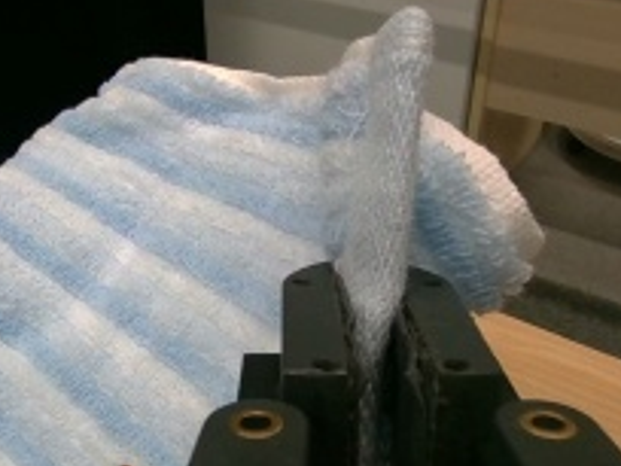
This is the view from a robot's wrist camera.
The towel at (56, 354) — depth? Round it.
14 centimetres.
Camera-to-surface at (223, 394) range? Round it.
13 centimetres.
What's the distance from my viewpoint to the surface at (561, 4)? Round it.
126 centimetres.
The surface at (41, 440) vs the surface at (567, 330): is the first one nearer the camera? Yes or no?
Yes.
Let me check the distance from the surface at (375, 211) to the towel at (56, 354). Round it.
8 centimetres.
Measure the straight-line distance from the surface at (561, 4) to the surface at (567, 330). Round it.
62 centimetres.
